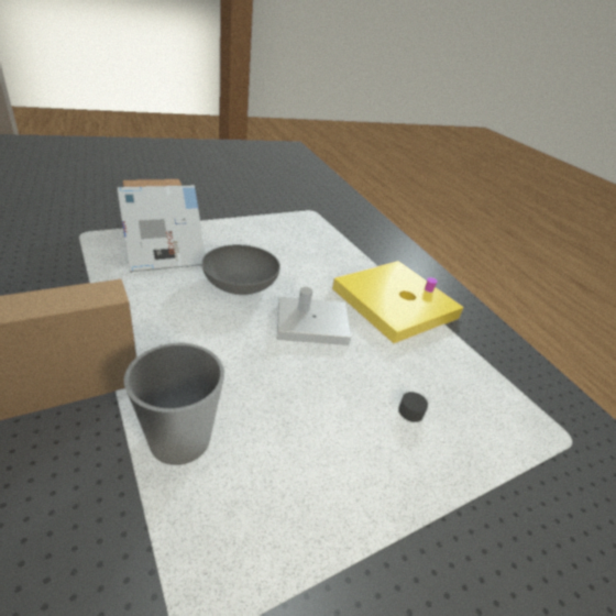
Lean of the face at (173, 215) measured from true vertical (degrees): 45
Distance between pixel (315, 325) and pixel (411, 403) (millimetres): 143
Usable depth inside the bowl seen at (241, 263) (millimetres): 31
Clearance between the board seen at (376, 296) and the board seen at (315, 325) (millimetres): 15
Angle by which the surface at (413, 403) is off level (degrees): 1
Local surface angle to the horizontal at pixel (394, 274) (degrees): 0
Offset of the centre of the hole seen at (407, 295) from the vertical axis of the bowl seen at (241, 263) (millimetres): 219
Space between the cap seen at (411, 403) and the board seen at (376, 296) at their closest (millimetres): 90
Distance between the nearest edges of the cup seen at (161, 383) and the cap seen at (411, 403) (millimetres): 178
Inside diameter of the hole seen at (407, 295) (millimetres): 24
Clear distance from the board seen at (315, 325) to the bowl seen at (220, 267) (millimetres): 18
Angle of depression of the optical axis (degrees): 36
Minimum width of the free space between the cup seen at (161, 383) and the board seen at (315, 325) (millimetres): 133
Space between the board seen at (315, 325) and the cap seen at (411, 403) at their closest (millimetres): 94
